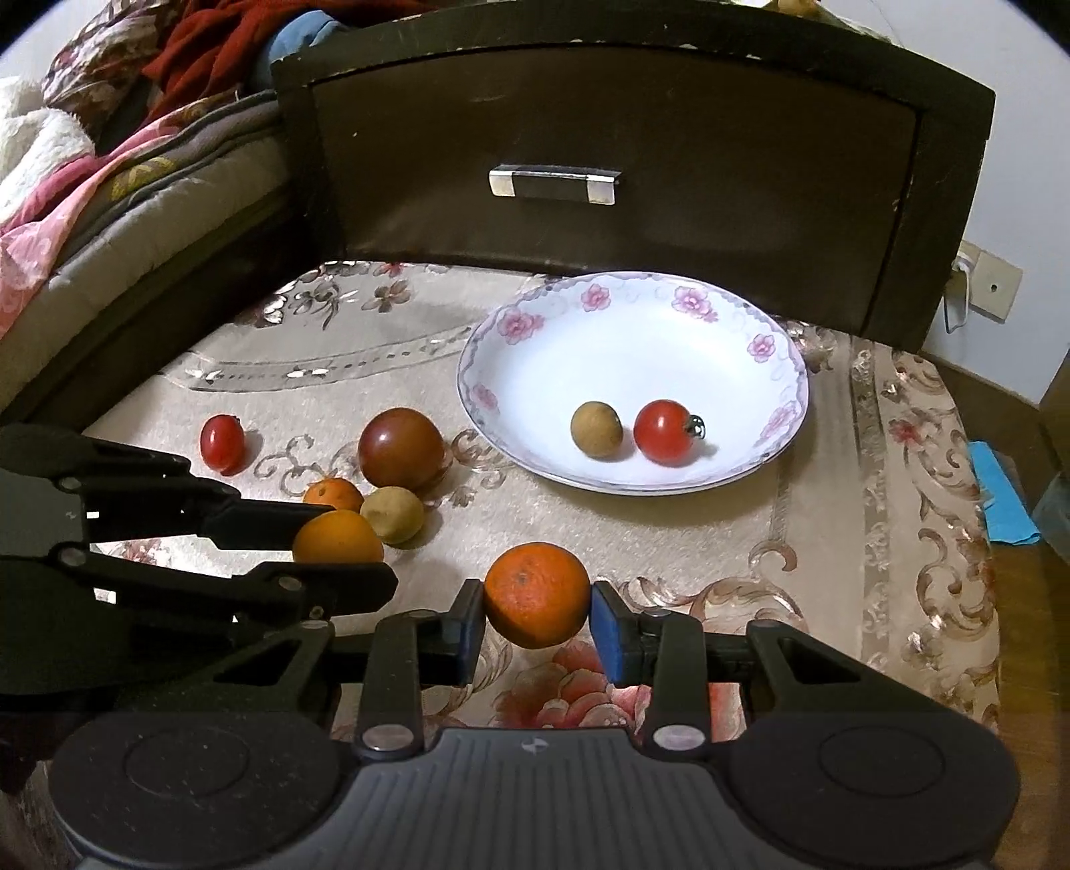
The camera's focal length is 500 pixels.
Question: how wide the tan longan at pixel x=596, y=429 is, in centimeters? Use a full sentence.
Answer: The real width of the tan longan at pixel x=596, y=429 is roughly 2.5 centimeters.

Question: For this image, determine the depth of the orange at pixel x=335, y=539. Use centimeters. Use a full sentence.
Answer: The orange at pixel x=335, y=539 appears at a camera distance of 15.8 centimeters.

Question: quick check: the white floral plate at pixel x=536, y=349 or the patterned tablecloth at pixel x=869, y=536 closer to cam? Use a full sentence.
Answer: Of the two, the white floral plate at pixel x=536, y=349 and the patterned tablecloth at pixel x=869, y=536, the one nearest the camera is the patterned tablecloth.

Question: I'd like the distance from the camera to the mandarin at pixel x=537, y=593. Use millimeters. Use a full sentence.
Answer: Measured from the camera, the mandarin at pixel x=537, y=593 is 132 millimeters away.

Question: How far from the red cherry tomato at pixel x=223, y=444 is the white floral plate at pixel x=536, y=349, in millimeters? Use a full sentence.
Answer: Measured in 3D, the distance from the white floral plate at pixel x=536, y=349 to the red cherry tomato at pixel x=223, y=444 is 197 millimeters.

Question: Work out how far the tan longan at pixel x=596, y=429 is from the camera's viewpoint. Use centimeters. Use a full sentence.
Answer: From the viewpoint of this photo, the tan longan at pixel x=596, y=429 is 22.4 centimeters away.

